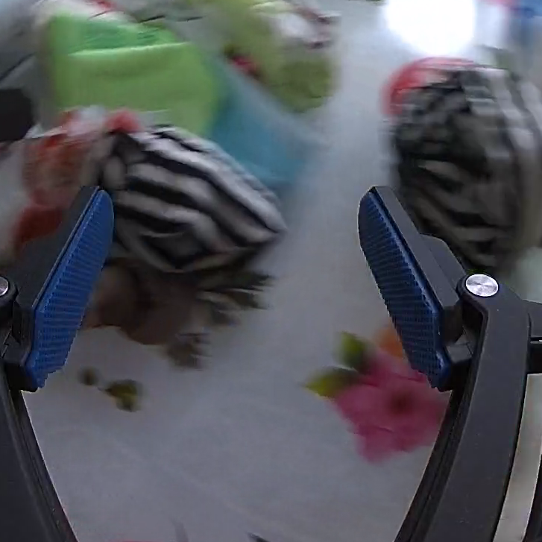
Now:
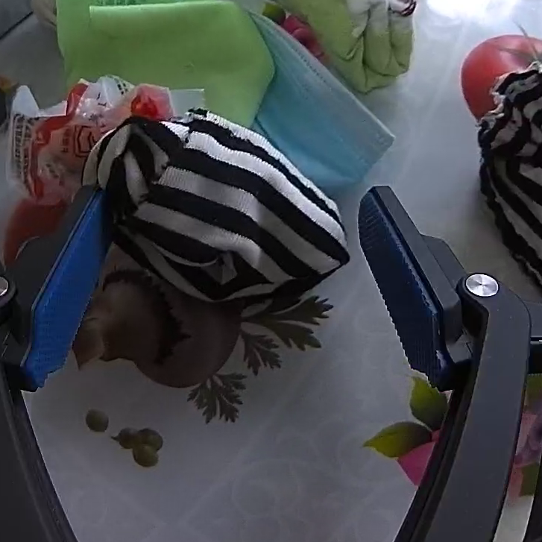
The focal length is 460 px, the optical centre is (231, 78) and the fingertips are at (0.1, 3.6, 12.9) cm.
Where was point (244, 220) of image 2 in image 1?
[198, 202]
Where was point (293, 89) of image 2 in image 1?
[240, 109]
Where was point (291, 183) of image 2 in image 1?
[235, 175]
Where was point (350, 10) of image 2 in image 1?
[277, 46]
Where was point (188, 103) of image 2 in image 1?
[156, 120]
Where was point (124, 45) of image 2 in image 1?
[106, 80]
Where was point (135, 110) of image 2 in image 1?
[116, 127]
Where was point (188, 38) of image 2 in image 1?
[155, 73]
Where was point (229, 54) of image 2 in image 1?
[188, 84]
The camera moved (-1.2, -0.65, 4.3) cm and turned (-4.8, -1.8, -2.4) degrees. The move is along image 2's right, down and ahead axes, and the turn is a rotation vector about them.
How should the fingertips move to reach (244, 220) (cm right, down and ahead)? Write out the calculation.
In image 1: (198, 202)
Lens distortion: small
With the camera's turn undone = (198, 202) rotated by (4.8, 1.8, 2.4) degrees = (209, 160)
Disparity in y = 160 − 220 = -60 px
Pixels from centre = 160 − 78 = 82 px
Depth = (focal length × move down − pixels from centre × move ahead) ÷ disparity = (460 × (-0.65) − 82 × 4.3) ÷ (-60) = (-299 − 352.6) ÷ (-60) = -651.6 ÷ (-60) = 10.9 cm
Right of the camera = (x − centre x) × depth ÷ focal length = (244 − 231) × 10.9 ÷ 460 = 0.3 cm
Down from the camera = (y − centre y) × depth ÷ focal length = (220 − 78) × 10.9 ÷ 460 = 3.4 cm
Offset = (right, down, depth) − fingertips = (0.3, 3.4, 10.9) − (0.1, 3.6, 12.9) = (0.2, -0.2, -2.0) cm
Between the fingers? yes
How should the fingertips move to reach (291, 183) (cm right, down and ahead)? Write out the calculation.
In image 1: (235, 175)
Lens distortion: small
With the camera's turn undone = (235, 175) rotated by (4.8, 1.8, 2.4) degrees = (246, 136)
Disparity in y = 136 − 183 = -47 px
Pixels from centre = 136 − 78 = 58 px
Depth = (focal length × move down − pixels from centre × move ahead) ÷ disparity = (460 × (-0.65) − 58 × 4.3) ÷ (-47) = (-299 − 249.4) ÷ (-47) = -548.4 ÷ (-47) = 11.7 cm
Right of the camera = (x − centre x) × depth ÷ focal length = (291 − 231) × 11.7 ÷ 460 = 1.5 cm
Down from the camera = (y − centre y) × depth ÷ focal length = (183 − 78) × 11.7 ÷ 460 = 2.7 cm
Offset = (right, down, depth) − fingertips = (1.5, 2.7, 11.7) − (0.1, 3.6, 12.9) = (1.4, -0.9, -1.2) cm
Between the fingers? maybe
